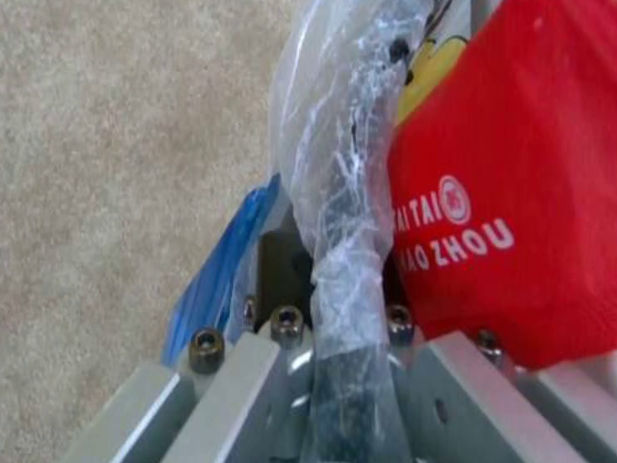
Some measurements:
In the real scene, pixel (x=344, y=360) and pixel (x=248, y=2) are separated by 68.2 centimeters, point to point.
Pixel (x=283, y=204) has a depth from the camera of 12.7 centimeters.
Looking through the camera, pixel (x=426, y=412) is about 9.0 centimeters away.
The camera's distance to pixel (x=248, y=2) comes out to 68.8 centimeters.
The Euclidean distance from pixel (x=33, y=360) to pixel (x=146, y=177) measures 19.6 centimeters.
From the viewpoint of this photo, pixel (x=33, y=360) is 36.6 centimeters away.
